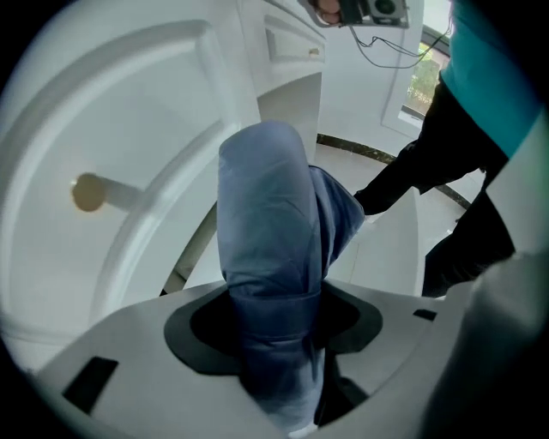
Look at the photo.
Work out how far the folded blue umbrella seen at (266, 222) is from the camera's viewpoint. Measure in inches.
3.3 in.
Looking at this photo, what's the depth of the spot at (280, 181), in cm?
8.4 cm.
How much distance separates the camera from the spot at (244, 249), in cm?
8.5 cm.
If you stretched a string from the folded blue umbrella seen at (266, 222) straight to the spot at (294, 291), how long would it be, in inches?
2.0 in.
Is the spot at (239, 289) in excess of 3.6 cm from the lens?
Yes.
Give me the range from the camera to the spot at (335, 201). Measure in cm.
10.8 cm.
